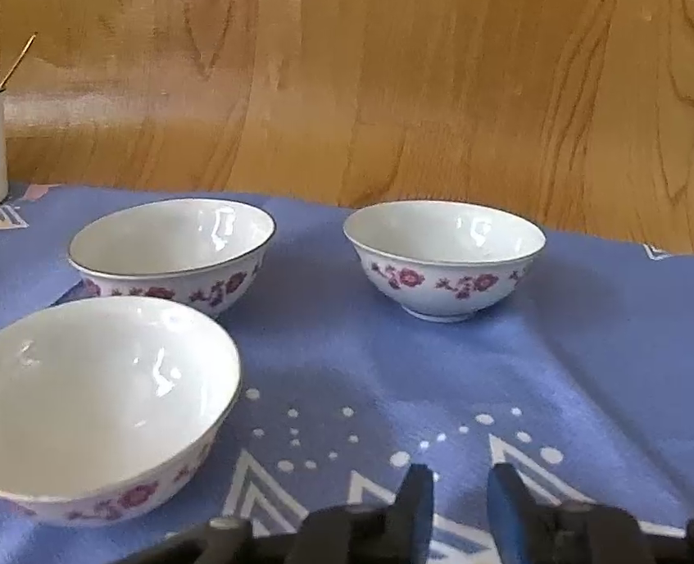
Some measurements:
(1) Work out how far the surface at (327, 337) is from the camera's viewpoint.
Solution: About 260 millimeters
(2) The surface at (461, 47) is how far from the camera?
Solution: About 434 millimeters
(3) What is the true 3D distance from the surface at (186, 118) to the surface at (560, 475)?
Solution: About 416 millimeters
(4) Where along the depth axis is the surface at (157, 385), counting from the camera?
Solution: About 189 millimeters
